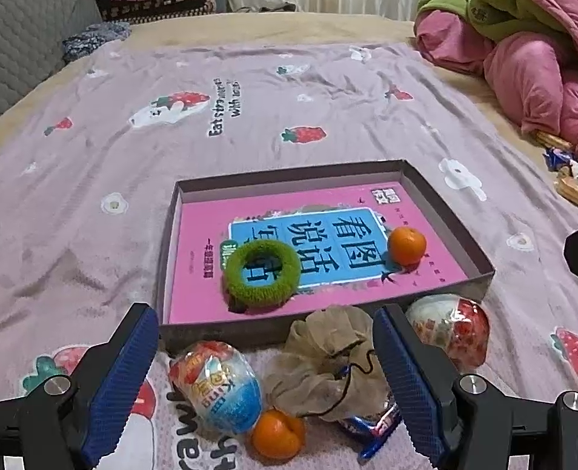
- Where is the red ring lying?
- The ring is green; it's in the tray
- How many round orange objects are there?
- Two
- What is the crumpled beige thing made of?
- Cloth, it seems
- Straight-line distance, the spot at pixel (372, 429) to the blue-wrapped egg at pixel (217, 386)?
- 0.111 m
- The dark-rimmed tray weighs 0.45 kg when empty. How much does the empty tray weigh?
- The empty tray weighs 0.45 kg.
